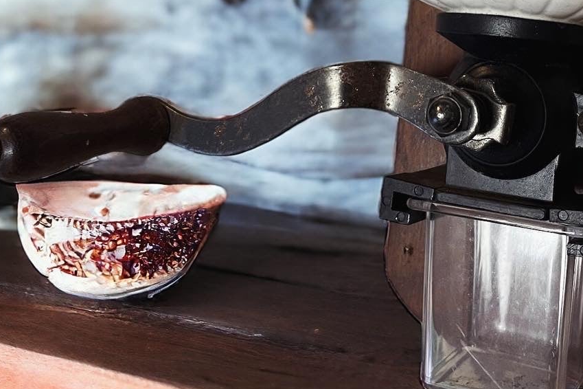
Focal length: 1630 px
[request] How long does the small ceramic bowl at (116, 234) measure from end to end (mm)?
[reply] That's around 83 millimeters.
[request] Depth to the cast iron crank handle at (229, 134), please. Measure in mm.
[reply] Maybe 655 millimeters.
